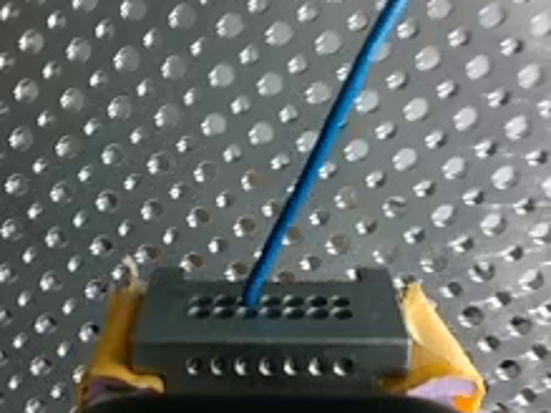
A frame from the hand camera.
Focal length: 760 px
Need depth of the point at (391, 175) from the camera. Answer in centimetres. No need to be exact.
About 31 centimetres.
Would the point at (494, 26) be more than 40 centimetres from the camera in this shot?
no
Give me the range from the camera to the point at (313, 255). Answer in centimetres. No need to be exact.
32 centimetres or so.
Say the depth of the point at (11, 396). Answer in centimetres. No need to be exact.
Maybe 34 centimetres.
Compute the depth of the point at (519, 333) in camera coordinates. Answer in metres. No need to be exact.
I'd estimate 0.32 metres.
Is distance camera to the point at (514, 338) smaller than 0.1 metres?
no
